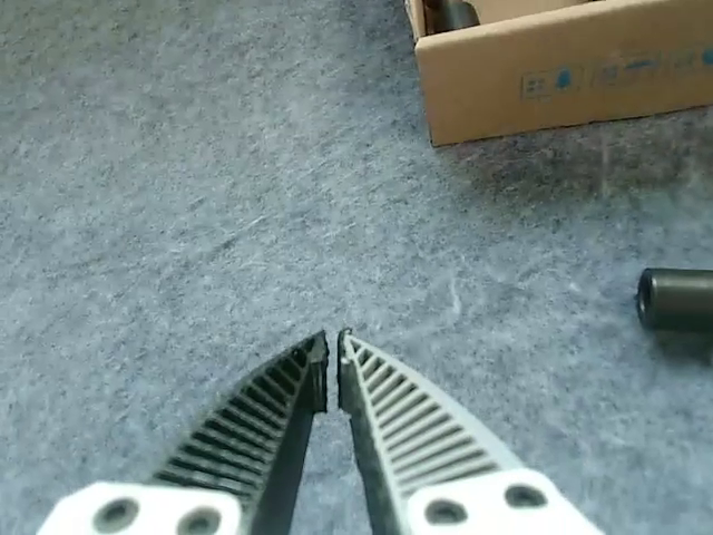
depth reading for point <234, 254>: 8 in
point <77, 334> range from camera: 8 in
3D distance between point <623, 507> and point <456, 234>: 4 in
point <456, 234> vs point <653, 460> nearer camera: Point <653, 460>
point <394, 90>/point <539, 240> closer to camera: Point <539, 240>
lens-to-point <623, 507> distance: 5 in
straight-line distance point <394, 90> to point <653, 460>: 6 in
